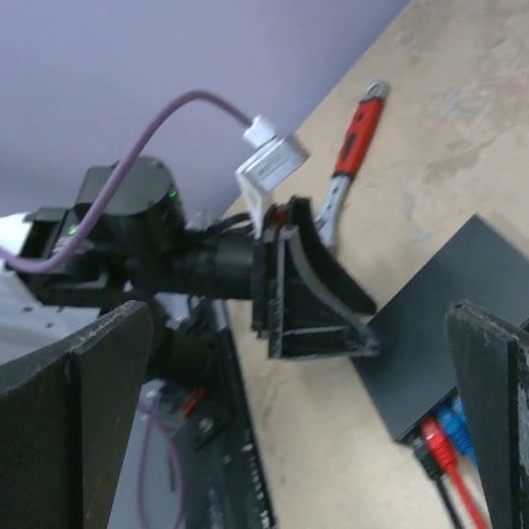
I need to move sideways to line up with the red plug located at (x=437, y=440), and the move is 94 mm to the right.
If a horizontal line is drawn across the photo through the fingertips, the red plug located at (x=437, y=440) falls below it.
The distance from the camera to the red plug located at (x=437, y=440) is 346 mm.
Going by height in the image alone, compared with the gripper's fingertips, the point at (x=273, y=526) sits lower.
